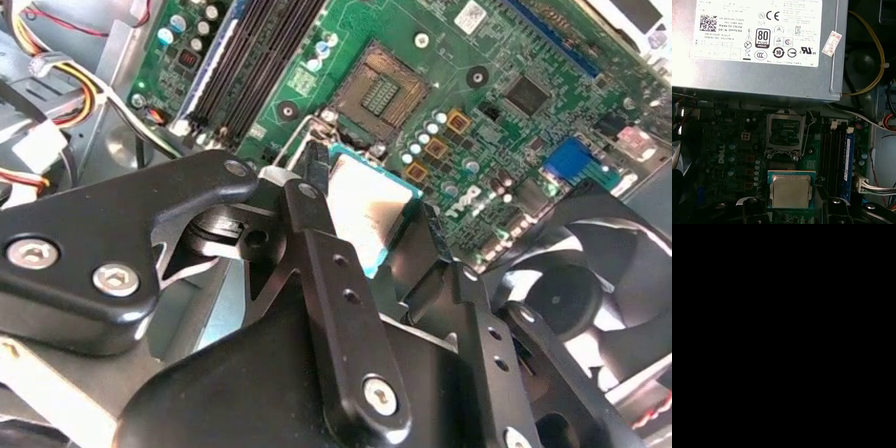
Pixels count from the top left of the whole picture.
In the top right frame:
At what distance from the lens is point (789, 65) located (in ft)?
0.374

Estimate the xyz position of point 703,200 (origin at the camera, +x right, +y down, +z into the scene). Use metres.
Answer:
(-0.110, 0.121, 0.247)

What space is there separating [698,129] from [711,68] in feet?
0.439

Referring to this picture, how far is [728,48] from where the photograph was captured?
112 mm

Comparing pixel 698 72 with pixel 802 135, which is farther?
pixel 802 135

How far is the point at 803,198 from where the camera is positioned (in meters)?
0.146

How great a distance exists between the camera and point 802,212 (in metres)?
0.253

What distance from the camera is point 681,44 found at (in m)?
0.111

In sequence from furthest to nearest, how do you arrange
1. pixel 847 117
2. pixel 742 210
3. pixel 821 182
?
1. pixel 847 117
2. pixel 821 182
3. pixel 742 210

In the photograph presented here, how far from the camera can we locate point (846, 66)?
10.61 inches

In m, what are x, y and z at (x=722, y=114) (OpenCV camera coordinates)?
(-0.084, 0.004, 0.251)

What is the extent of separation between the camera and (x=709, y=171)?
0.808 feet

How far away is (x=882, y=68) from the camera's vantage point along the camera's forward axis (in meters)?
0.196

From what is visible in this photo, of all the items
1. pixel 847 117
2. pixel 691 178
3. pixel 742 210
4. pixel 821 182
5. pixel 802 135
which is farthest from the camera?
pixel 847 117

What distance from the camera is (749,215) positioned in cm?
9.0

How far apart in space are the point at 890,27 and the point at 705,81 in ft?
0.414

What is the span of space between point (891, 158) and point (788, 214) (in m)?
0.171

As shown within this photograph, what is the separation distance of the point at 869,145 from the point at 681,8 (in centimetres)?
26.8

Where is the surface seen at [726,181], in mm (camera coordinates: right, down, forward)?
(-78, 95, 249)

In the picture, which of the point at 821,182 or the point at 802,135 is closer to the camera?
the point at 821,182

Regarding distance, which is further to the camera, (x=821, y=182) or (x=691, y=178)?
(x=691, y=178)

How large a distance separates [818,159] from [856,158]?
0.166ft

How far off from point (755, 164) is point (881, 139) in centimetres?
18.7
